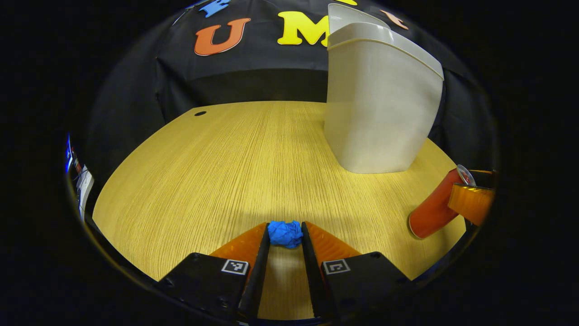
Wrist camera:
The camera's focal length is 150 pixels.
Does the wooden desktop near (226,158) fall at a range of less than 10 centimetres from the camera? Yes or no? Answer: no
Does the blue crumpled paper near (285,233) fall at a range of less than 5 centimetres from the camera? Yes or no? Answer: no
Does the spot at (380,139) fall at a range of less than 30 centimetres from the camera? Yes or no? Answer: yes
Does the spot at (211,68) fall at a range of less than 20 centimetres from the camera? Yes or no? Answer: no
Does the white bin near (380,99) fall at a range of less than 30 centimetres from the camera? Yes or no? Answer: yes
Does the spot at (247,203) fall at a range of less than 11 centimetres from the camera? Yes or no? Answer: no
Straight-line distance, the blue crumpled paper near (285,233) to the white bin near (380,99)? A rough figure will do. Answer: roughly 21 centimetres
